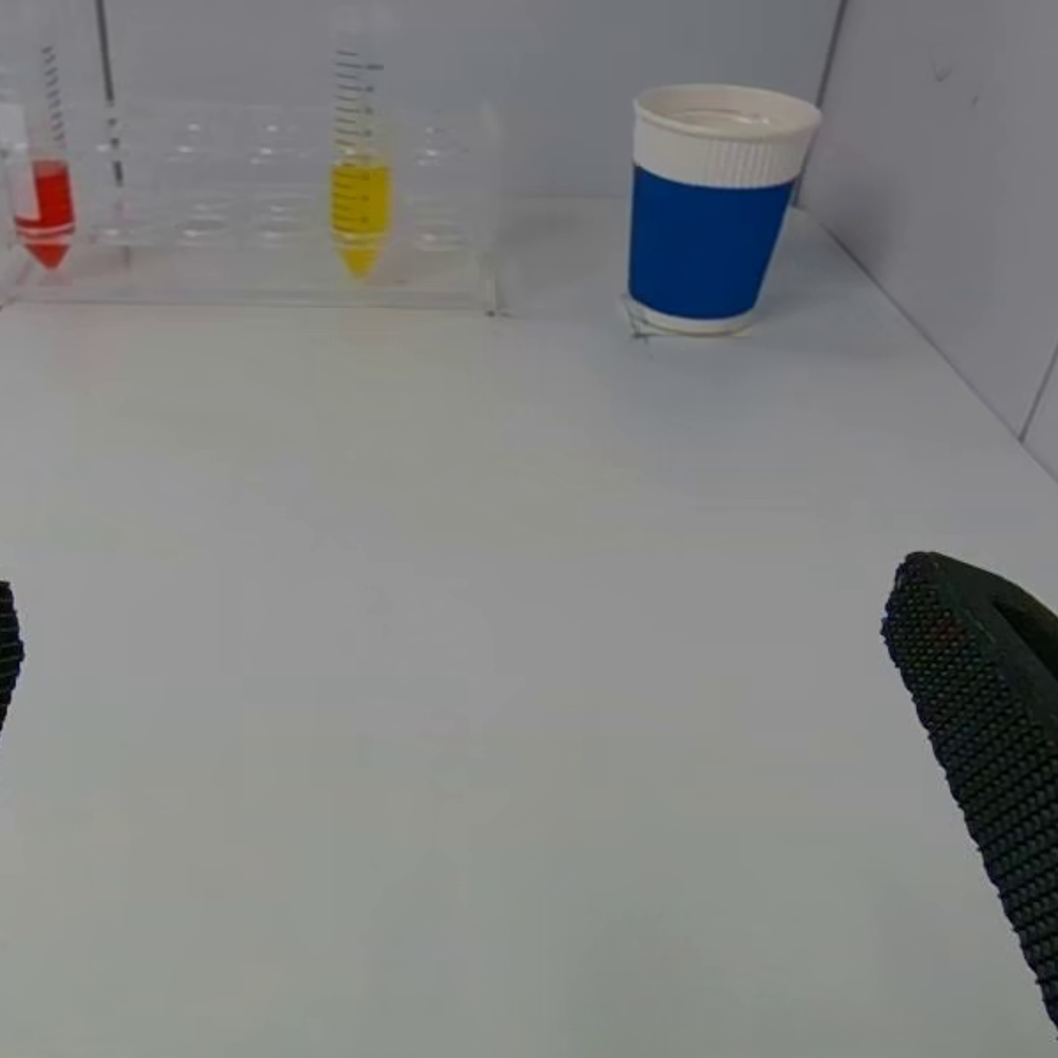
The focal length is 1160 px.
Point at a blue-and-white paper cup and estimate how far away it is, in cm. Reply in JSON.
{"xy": [720, 140], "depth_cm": 46.0}
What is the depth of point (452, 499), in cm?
41.1
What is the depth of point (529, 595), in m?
0.37
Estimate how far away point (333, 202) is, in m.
0.52
